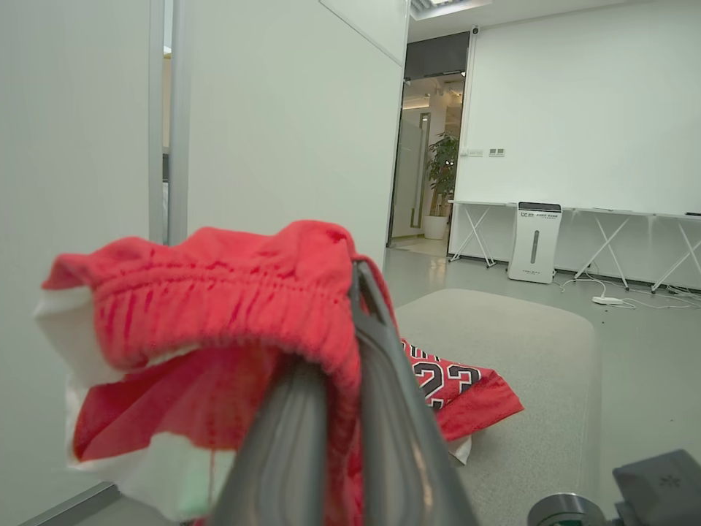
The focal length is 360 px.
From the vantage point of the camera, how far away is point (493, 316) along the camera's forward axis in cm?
101.4

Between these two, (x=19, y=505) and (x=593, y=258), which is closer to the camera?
(x=19, y=505)

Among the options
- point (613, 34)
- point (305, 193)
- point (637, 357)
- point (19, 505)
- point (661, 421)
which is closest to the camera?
point (19, 505)

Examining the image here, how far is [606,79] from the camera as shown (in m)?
2.876

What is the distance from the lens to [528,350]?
2.663ft

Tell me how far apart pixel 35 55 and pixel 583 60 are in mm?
3708

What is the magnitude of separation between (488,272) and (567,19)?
7.417ft

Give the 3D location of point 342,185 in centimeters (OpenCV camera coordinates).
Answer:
(-2.6, -25.4, 118.1)

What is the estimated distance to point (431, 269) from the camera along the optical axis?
3.457m

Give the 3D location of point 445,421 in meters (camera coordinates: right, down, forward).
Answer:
(0.113, 0.189, 0.438)

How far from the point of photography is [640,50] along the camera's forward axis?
2.720 metres

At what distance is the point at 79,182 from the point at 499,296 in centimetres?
119.4

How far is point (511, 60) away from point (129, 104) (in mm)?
3609

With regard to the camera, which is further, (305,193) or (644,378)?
(644,378)

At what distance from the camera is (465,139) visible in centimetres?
364.1

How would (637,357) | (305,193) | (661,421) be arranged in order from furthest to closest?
(637,357)
(661,421)
(305,193)

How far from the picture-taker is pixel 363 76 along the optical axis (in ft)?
3.842

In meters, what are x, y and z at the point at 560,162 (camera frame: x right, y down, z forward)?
(1.834, -0.876, 3.167)

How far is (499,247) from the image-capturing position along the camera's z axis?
361.7 centimetres

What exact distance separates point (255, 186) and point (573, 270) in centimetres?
325.8

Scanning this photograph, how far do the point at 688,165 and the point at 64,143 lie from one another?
3716mm

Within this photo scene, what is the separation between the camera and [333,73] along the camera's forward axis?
104.2cm

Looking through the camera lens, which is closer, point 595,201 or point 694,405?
point 694,405
